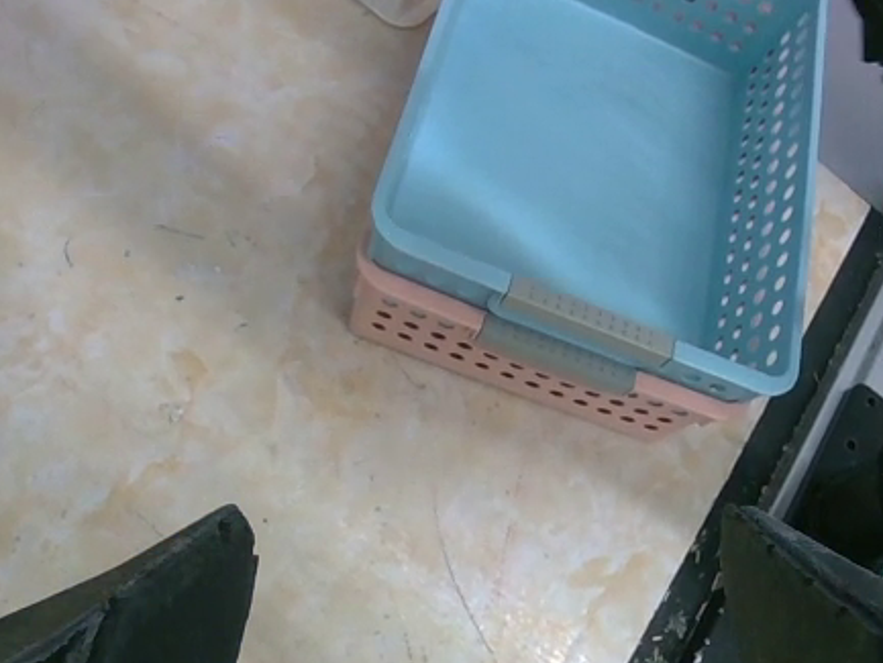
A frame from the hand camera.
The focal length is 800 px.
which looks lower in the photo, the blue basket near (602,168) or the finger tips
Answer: The finger tips.
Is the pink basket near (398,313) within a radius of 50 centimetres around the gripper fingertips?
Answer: Yes.
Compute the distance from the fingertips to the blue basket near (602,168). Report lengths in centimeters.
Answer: Approx. 39.1 centimetres.
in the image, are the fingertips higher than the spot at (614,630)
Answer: Yes.
